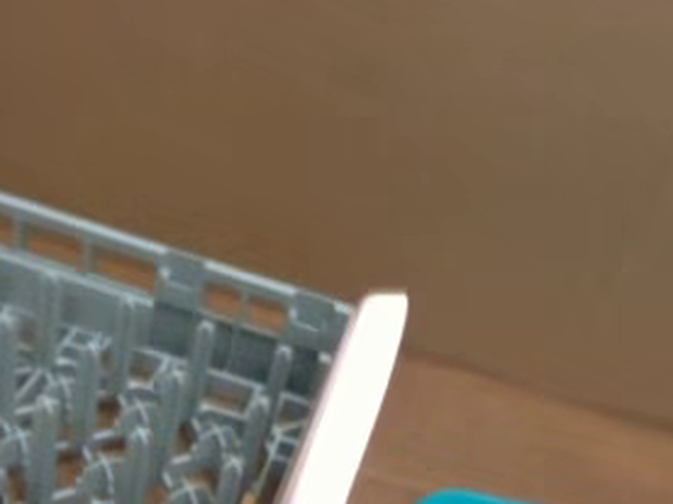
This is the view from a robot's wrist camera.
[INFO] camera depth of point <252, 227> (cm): 68
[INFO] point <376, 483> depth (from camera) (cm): 56
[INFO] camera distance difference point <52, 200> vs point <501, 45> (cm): 13
